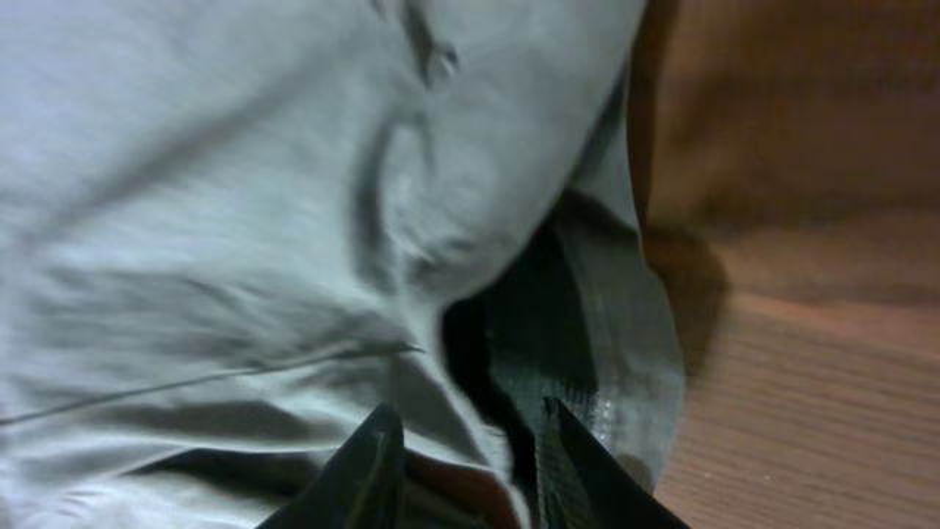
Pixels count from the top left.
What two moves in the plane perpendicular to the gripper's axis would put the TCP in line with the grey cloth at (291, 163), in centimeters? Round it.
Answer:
left 6; up 4
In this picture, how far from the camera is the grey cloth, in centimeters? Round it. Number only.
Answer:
15
